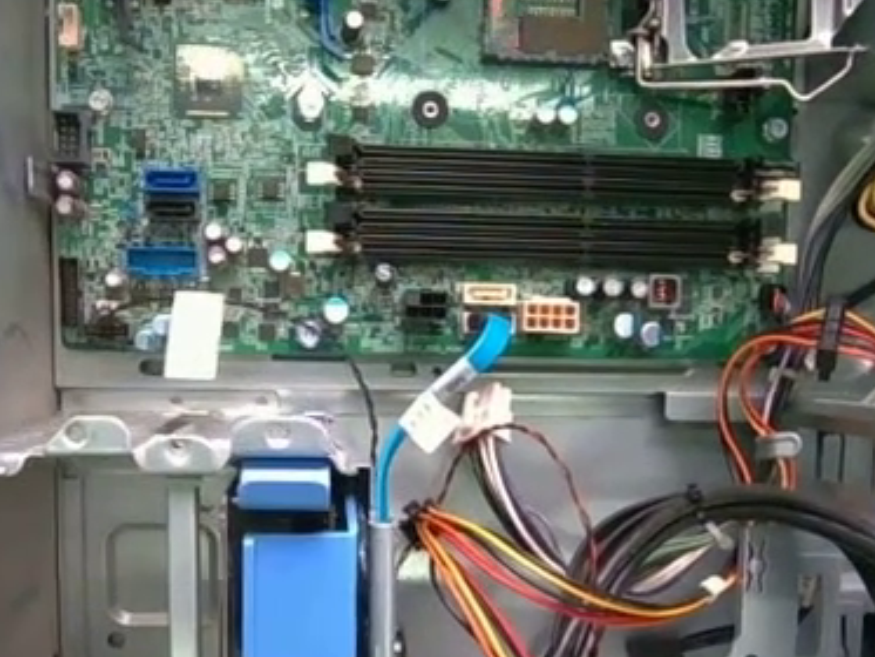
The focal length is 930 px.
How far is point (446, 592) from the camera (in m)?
0.271
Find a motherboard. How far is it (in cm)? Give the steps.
Position in the image: (353, 111)
Edges: (54, 105), (790, 117)
Apparent span = sqrt((790 - 54)**2 + (117 - 105)**2) = 736 px
True span ~ 24.5 cm
Depth = focal length * true span / apparent span = 930 * 24.5 / 736 = 31.0 cm
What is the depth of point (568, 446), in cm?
33.3
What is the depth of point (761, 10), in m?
0.312
